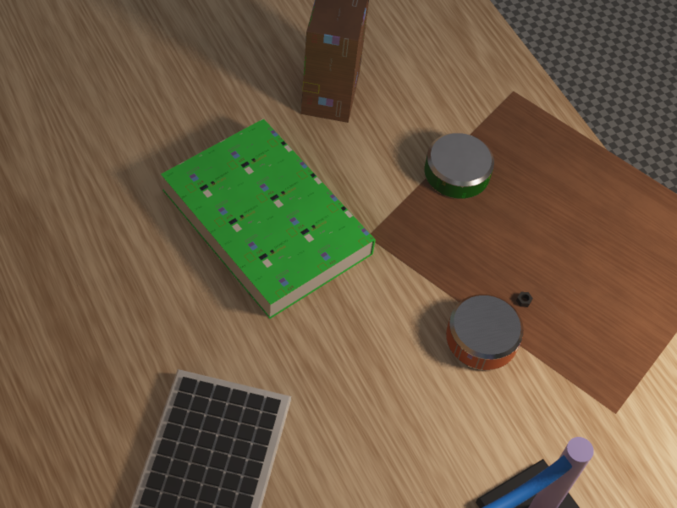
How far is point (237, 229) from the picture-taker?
1.306 meters

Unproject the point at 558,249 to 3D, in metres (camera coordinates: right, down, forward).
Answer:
(0.271, -0.006, 1.364)

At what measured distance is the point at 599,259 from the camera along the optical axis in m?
1.360

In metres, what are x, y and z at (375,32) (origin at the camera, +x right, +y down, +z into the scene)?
(0.051, -0.309, 1.543)

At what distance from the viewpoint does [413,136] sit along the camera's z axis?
1445 millimetres

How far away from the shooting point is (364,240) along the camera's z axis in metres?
1.310

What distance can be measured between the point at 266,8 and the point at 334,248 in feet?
1.421

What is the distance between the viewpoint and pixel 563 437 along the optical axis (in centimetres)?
122.7

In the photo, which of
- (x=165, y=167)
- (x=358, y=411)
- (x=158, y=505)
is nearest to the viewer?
(x=158, y=505)

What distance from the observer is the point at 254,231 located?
4.285 feet

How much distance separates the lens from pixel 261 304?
128.3 cm

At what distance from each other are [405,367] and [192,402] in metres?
0.245

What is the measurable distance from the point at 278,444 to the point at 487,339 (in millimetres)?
261

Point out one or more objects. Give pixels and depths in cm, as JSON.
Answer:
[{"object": "box", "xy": [332, 57], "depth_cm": 135.4}]

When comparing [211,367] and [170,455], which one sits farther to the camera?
[211,367]

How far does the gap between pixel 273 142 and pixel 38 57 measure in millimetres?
353

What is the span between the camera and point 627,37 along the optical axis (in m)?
2.847

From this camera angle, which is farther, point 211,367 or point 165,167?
point 165,167
